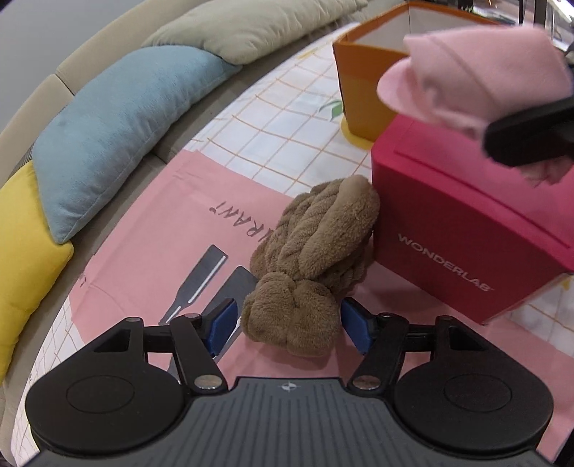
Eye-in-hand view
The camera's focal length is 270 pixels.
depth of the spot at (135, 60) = 418 mm.
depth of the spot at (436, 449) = 35 mm.
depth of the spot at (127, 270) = 291 mm.
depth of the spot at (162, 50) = 425 mm.
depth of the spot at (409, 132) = 119 mm.
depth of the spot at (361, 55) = 195 mm.
